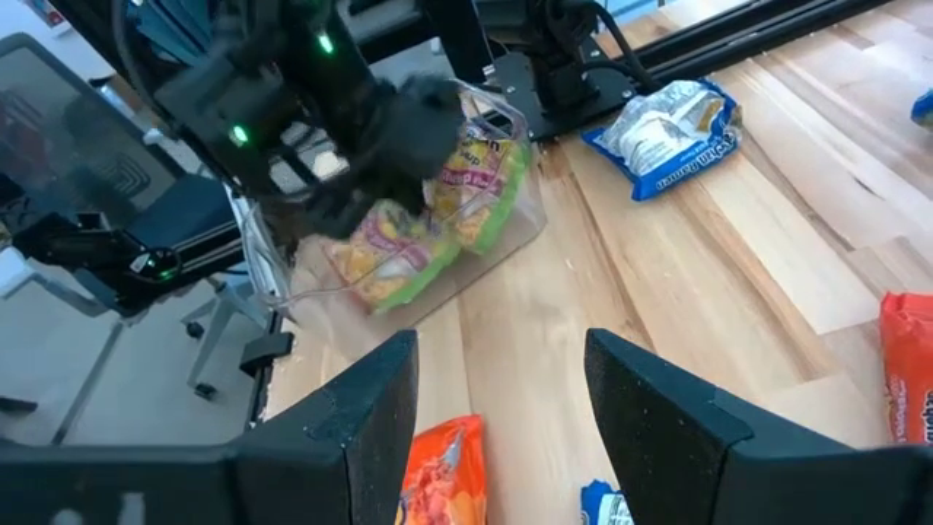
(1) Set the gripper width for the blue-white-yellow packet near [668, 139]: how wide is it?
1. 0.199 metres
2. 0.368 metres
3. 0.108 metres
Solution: 3. 0.108 metres
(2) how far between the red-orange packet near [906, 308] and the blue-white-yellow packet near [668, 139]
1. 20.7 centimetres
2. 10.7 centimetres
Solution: 1. 20.7 centimetres
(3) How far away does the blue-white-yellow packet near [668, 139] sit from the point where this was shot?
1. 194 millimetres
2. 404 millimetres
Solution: 2. 404 millimetres
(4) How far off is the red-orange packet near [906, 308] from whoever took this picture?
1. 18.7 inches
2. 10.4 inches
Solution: 2. 10.4 inches
